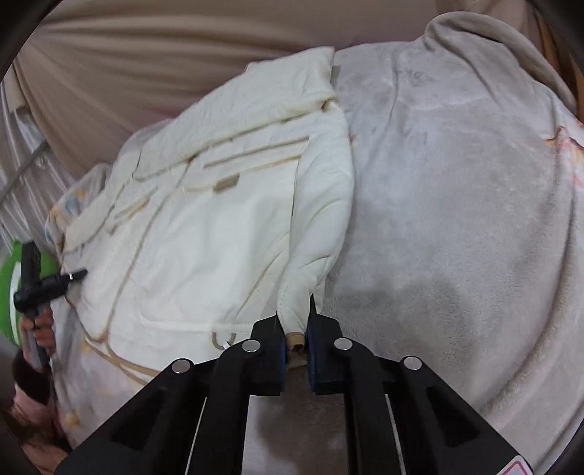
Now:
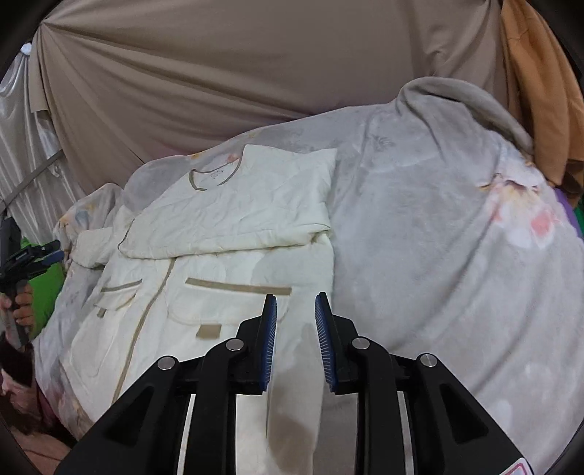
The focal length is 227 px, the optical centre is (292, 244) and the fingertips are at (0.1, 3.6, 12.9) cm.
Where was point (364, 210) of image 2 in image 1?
[419, 155]
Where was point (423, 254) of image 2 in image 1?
[516, 226]
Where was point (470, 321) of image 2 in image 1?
[581, 331]
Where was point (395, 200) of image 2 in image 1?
[457, 144]
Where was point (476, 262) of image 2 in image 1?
[579, 243]
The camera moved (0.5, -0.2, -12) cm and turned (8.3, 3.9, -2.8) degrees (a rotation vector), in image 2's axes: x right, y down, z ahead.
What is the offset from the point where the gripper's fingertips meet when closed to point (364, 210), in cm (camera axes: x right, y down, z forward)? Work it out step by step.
Match in image 1: (419, 155)
Lens distortion: too large to triangulate
Depth by eye ≈ 31.7 cm
Right of the camera ≈ 10.6 cm
Down from the camera ≈ -5.0 cm
Offset = (right, down, depth) - fingertips = (10.6, -5.0, 31.7) - (0.1, 3.6, 12.9) = (10.5, -8.6, 18.8) cm
If I closed now, would that point be between the fingertips? no
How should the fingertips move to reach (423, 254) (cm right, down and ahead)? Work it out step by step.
Match in image 1: (516, 226)
Lens distortion: too large to triangulate
Depth by eye ≈ 24.2 cm
Right of the camera ≈ 15.9 cm
Down from the camera ≈ 1.2 cm
Offset = (right, down, depth) - fingertips = (15.9, 1.2, 24.2) - (0.1, 3.6, 12.9) = (15.8, -2.4, 11.3) cm
If I closed now, would that point be between the fingertips? no
